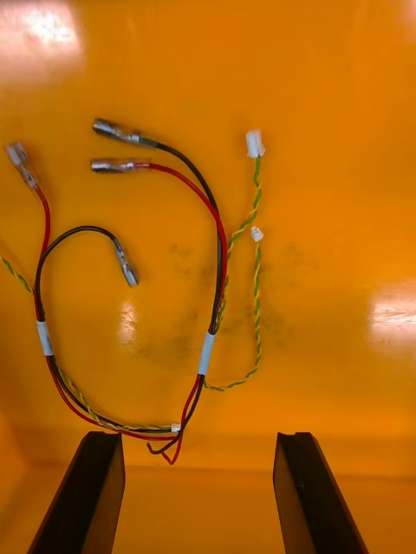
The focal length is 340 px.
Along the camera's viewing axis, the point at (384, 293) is 148 mm out.
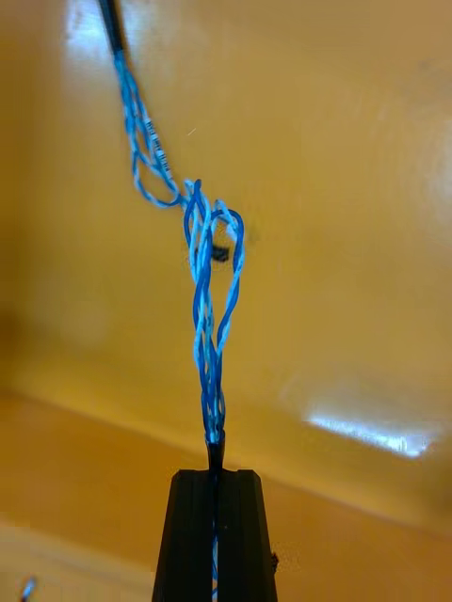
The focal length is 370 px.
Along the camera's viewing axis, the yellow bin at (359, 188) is 143 mm out.
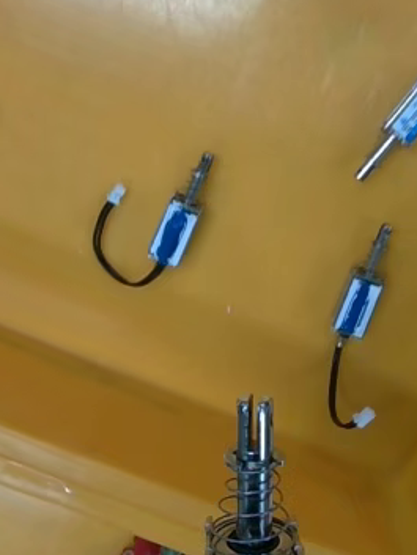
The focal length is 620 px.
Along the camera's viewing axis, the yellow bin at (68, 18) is 266 mm out.
